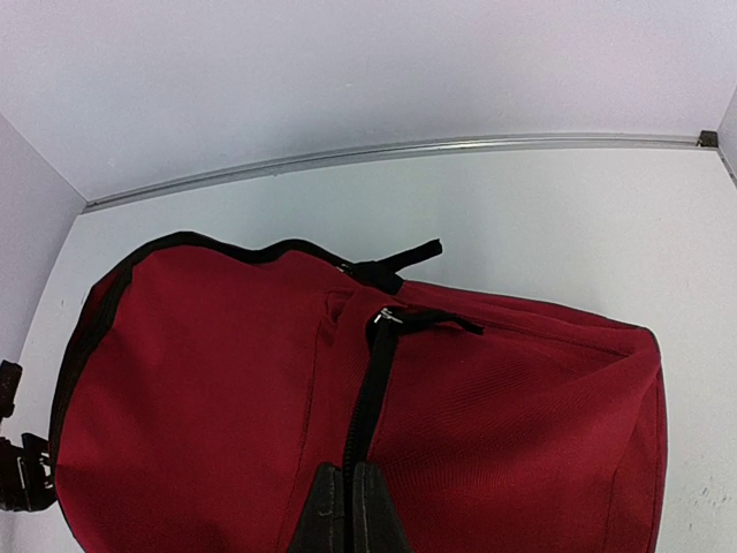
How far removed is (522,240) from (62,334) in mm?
668

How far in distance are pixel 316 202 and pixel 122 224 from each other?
0.37m

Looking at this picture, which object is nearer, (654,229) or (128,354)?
(128,354)

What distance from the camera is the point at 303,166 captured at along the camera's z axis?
547 millimetres

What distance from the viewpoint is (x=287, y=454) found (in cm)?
20.5

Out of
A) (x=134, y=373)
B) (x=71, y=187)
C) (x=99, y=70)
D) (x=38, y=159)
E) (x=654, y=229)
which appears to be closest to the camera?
(x=134, y=373)

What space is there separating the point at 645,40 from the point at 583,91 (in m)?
0.11

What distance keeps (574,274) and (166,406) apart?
1.230 feet

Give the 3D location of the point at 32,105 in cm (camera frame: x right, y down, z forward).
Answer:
(-55.6, -29.2, 47.0)

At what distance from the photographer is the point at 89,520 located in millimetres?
173

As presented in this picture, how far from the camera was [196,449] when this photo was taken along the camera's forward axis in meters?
0.21

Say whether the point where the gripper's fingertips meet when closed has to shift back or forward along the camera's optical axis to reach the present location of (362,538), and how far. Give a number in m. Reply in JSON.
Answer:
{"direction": "back", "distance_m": 0.031}

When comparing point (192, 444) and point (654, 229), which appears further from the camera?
point (654, 229)

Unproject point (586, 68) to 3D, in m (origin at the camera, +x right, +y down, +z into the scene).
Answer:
(0.274, -0.252, 0.380)

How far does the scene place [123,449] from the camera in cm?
20.6

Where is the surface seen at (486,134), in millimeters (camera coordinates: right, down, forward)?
(172, -194, 498)

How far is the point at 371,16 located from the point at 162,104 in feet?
1.06

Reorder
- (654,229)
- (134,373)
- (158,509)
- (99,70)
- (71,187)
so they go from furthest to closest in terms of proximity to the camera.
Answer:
1. (71,187)
2. (99,70)
3. (654,229)
4. (134,373)
5. (158,509)

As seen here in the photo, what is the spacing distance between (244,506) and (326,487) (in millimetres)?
154

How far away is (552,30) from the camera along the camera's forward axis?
34.9cm

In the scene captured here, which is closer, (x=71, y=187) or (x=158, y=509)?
(x=158, y=509)

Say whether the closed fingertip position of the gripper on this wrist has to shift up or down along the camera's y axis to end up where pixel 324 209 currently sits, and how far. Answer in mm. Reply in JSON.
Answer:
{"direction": "up", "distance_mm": 135}

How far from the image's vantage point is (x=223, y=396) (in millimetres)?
226

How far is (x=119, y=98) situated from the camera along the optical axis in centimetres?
47.7

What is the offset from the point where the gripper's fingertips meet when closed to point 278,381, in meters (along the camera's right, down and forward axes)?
(-0.050, 0.010, 0.130)

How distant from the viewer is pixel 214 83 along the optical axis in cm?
45.9

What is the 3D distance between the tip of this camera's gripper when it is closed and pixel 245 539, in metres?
0.15
